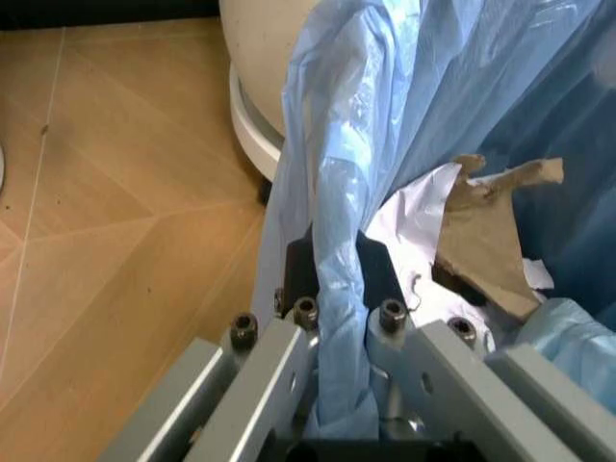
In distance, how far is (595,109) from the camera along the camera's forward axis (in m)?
0.168

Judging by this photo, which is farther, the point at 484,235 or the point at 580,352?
the point at 484,235

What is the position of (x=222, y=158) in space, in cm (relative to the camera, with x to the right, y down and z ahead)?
(-16.1, -10.9, 61.0)

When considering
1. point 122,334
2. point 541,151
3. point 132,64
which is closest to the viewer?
point 541,151

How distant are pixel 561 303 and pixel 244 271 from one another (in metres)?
0.414

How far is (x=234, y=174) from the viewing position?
1.956 feet

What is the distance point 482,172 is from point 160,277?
0.455 m

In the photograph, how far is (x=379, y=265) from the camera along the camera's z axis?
10.9cm

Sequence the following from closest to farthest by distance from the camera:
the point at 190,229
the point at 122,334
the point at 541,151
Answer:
the point at 541,151 → the point at 122,334 → the point at 190,229

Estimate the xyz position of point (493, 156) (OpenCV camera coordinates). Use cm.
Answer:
(12.5, -3.8, 20.7)

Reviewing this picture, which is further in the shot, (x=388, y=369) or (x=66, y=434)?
(x=66, y=434)

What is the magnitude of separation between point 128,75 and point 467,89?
720 mm

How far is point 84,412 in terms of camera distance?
15.76 inches

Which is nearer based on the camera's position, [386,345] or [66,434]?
[386,345]

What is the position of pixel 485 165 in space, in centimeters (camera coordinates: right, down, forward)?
(12.0, -3.4, 20.7)

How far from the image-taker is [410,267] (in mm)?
201

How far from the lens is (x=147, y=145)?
0.601 metres

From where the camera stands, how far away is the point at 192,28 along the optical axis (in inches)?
30.64

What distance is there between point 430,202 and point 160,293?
42.1 centimetres

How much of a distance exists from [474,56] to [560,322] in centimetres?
12.4

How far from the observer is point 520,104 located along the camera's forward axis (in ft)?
0.610

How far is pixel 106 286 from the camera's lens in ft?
1.555

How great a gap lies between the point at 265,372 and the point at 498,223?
0.636 feet
